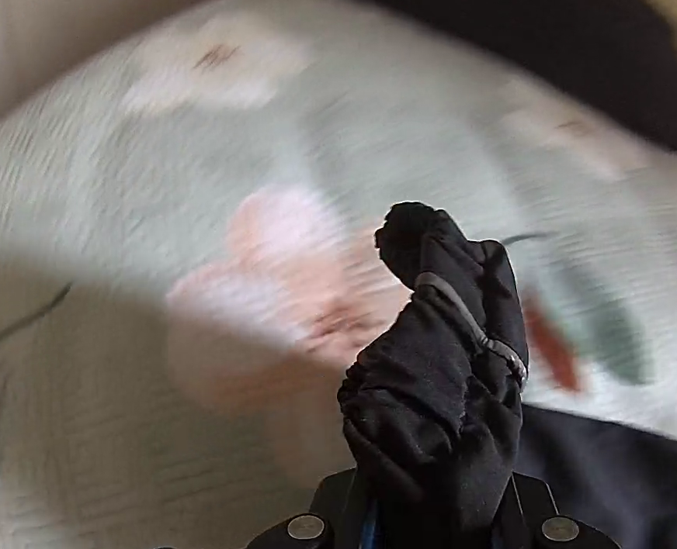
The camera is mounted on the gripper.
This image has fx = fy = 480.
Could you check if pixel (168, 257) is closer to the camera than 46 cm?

yes

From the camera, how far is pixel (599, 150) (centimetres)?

Somewhere near 49.5 cm.

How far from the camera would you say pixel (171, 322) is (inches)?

Estimated at 11.1 in.

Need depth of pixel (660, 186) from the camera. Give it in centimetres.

Its depth is about 48.4 cm.

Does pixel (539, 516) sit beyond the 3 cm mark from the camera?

yes

